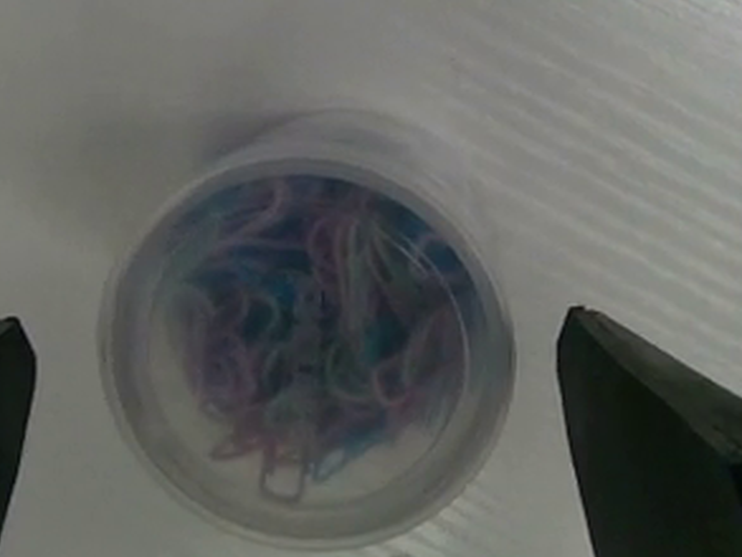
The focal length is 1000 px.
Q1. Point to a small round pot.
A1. <305, 327>

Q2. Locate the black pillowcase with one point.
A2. black pillowcase not found

